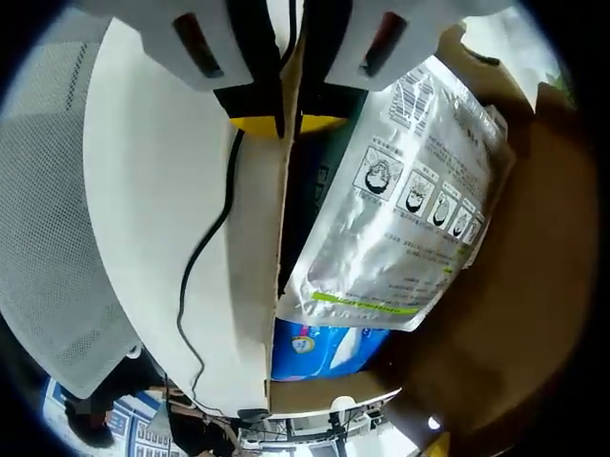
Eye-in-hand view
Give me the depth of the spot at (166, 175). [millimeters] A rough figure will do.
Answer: 120
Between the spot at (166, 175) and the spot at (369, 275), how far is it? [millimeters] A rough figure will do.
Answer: 146
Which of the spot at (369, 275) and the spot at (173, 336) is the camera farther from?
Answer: spot at (173, 336)
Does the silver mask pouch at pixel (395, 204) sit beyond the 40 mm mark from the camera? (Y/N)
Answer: Y
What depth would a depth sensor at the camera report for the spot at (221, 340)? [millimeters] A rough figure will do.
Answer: 196
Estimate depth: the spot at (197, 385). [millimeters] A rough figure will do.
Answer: 257
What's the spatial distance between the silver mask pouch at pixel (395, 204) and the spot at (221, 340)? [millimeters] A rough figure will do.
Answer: 224
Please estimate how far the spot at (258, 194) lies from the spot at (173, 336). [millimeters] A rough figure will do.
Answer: 209
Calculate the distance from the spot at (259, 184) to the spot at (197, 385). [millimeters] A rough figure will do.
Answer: 388
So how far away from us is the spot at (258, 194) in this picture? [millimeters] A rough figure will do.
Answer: 136
